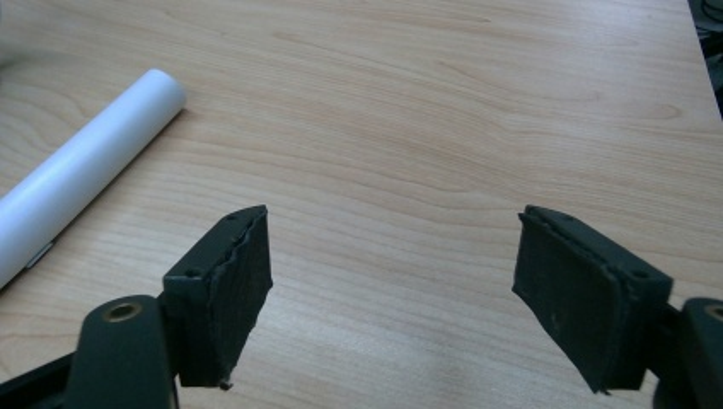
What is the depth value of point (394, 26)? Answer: I'd say 10.3 in.
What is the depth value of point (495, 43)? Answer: I'd say 9.8 in.
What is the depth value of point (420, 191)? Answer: I'd say 7.3 in.
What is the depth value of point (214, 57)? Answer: I'd say 9.7 in.
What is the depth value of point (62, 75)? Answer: I'd say 9.3 in.
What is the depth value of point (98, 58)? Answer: I'd say 9.7 in.
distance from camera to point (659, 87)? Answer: 8.8 in or so.
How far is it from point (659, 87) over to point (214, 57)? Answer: Around 11.1 in.
